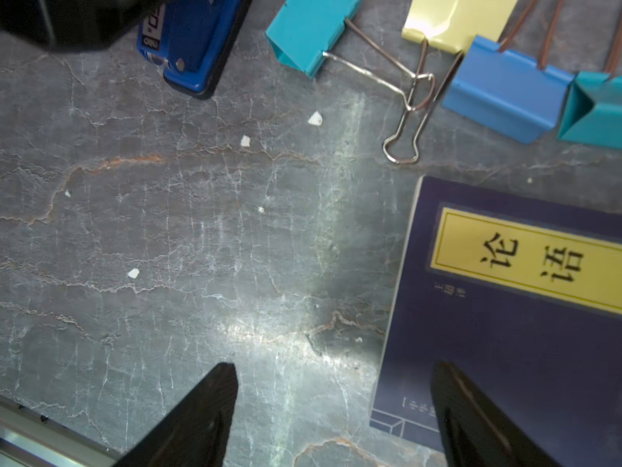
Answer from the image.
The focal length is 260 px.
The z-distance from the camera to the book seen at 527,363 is 123 mm.
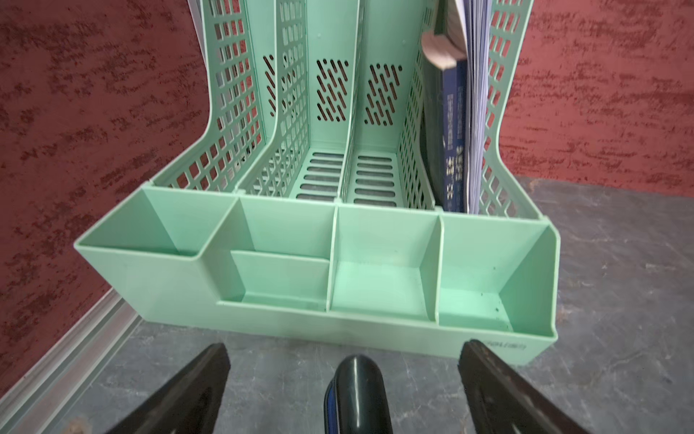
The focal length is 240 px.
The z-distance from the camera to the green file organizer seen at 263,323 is 192 mm.
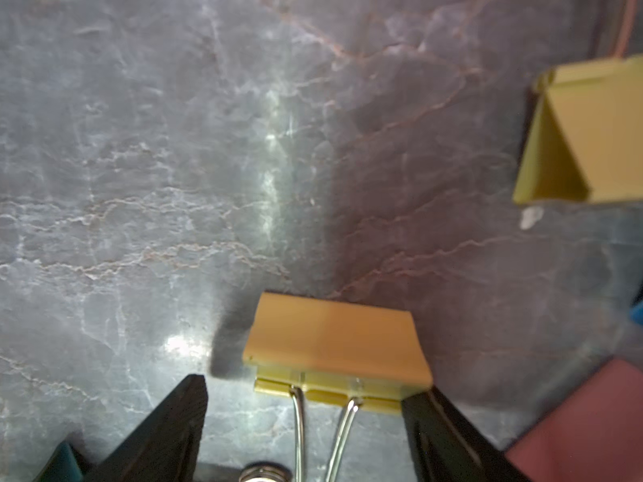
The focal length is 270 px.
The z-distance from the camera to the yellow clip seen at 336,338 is 82 mm.
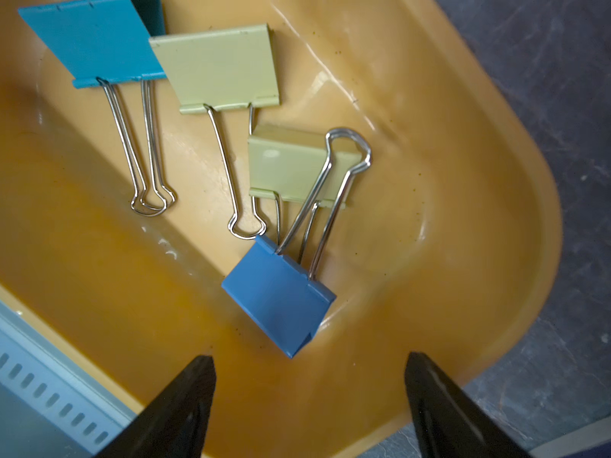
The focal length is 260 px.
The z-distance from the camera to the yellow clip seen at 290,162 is 119 mm.
